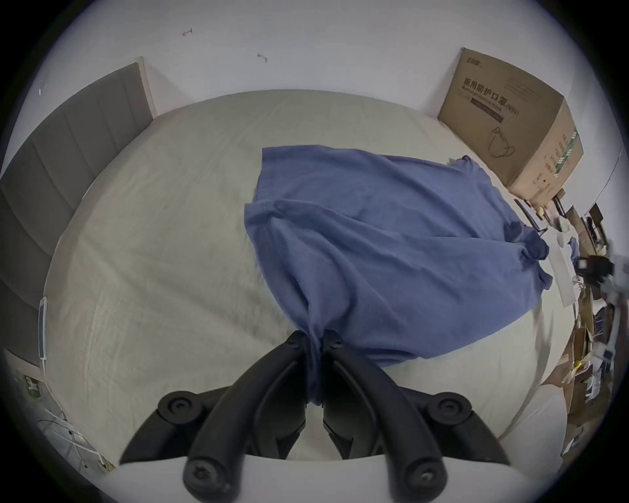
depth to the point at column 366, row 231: 20.2 cm
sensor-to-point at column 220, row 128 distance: 36.1 cm
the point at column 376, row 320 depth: 15.6 cm
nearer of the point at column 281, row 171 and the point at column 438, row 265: The point at column 438, row 265
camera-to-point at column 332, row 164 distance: 27.4 cm
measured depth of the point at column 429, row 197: 24.8 cm
